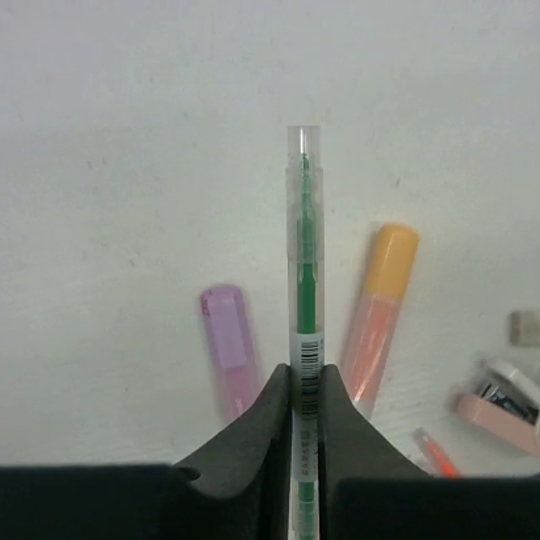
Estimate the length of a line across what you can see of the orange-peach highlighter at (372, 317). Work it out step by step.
True size ≈ 2.5 cm
Edges: (354, 313), (396, 324)
Apparent size = √((396 − 354)² + (324 − 313)²) = 43 px
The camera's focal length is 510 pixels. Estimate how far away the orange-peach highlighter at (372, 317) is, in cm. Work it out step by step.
Distance = focal length × true size ÷ apparent size = 510 × 2.5 ÷ 43 = 29.7 cm
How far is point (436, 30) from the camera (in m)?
0.319
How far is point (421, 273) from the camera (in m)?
0.312
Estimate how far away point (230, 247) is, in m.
0.294
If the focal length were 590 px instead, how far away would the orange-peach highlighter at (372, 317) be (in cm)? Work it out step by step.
Distance = focal length × true size ÷ apparent size = 590 × 2.5 ÷ 43 = 34.3 cm
